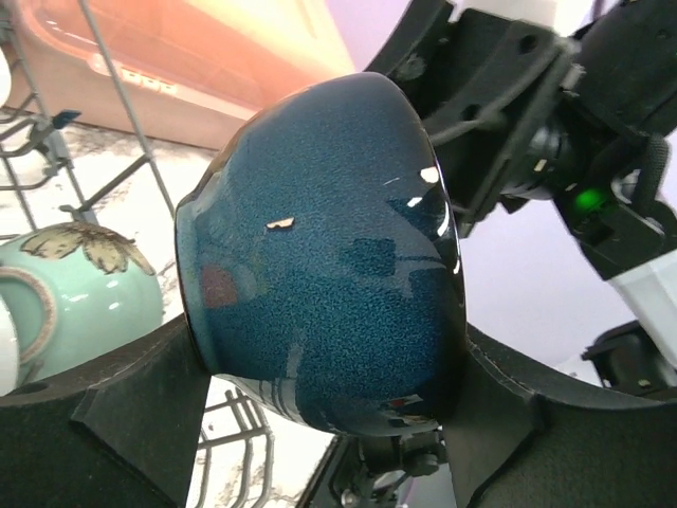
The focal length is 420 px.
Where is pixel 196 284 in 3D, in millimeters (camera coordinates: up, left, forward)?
(-6, 36, 103)

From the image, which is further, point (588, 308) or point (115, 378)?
point (588, 308)

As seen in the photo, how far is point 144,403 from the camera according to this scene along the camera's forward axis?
8.7 centimetres

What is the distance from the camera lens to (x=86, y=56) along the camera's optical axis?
0.332 meters

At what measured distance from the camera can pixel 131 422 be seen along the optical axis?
0.082m

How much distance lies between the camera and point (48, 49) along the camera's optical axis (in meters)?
0.316

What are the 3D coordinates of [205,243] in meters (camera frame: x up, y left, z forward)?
(0.004, 0.033, 0.101)

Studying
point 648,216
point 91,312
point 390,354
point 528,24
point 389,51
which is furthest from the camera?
point 648,216

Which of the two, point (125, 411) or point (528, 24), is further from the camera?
point (528, 24)

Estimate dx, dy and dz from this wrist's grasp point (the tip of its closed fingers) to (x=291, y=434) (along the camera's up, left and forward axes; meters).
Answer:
(-0.199, 0.056, 0.364)

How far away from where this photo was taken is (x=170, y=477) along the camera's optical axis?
0.100 meters

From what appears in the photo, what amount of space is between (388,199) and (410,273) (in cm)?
1.7

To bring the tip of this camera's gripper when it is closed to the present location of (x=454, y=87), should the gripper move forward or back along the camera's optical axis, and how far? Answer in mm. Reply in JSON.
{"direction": "forward", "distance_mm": 46}

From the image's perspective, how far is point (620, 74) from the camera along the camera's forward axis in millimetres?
209

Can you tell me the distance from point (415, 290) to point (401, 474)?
2.041 feet

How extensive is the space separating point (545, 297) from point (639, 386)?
320mm

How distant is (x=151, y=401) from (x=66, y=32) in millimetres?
351

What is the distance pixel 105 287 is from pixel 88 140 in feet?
0.905

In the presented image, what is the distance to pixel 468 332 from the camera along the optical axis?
0.109 metres

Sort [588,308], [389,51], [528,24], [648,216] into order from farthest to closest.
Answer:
1. [588,308]
2. [648,216]
3. [389,51]
4. [528,24]

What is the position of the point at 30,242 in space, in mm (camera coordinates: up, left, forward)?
(9, 183, 240)

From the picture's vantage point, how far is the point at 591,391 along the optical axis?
0.235ft

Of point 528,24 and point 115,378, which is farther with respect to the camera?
point 528,24

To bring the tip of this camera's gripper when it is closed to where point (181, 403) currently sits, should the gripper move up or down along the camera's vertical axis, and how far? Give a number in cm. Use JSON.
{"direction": "down", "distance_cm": 1.9}

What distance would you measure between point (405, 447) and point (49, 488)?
531mm

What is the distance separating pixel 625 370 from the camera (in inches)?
16.54

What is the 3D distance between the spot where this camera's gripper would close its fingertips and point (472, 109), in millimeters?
98
